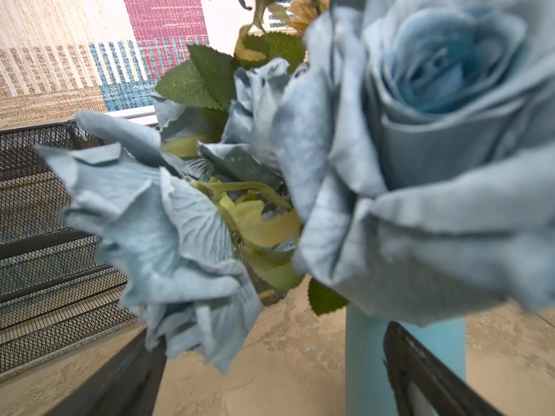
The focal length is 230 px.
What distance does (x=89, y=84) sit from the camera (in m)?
0.39

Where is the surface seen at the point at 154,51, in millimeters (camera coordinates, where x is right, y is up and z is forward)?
(-225, 268, 417)

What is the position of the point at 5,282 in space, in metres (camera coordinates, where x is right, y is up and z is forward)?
(-0.470, -0.120, 0.400)

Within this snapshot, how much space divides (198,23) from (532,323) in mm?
719

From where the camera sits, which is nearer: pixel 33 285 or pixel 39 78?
pixel 39 78

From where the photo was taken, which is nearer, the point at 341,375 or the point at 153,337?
the point at 153,337

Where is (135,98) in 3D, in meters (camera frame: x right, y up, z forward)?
(-0.263, 0.190, 0.424)

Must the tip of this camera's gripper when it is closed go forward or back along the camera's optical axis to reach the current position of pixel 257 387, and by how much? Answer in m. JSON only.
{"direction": "forward", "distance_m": 0.232}

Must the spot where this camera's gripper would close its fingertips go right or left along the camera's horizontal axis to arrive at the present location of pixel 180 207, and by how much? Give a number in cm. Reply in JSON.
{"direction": "left", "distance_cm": 3.4}

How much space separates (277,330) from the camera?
408mm

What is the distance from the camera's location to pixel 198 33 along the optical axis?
44.2cm

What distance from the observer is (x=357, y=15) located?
5.9 cm

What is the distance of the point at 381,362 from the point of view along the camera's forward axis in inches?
5.95

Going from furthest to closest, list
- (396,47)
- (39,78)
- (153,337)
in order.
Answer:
1. (39,78)
2. (153,337)
3. (396,47)

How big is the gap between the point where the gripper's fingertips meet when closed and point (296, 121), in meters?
0.08

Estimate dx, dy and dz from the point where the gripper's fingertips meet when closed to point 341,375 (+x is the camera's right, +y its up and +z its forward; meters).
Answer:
(0.088, -0.166, 0.228)

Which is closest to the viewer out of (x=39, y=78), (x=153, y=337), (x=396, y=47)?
(x=396, y=47)

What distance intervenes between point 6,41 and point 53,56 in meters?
0.05

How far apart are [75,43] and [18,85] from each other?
104 millimetres

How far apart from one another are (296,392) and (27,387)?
44.8 cm

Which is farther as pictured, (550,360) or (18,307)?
(18,307)

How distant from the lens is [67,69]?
37.1 centimetres

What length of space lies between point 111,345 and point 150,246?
50.5 cm

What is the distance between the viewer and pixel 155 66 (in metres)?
0.42

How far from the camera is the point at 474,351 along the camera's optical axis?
1.064 feet

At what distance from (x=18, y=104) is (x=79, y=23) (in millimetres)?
153

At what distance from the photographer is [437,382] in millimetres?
66
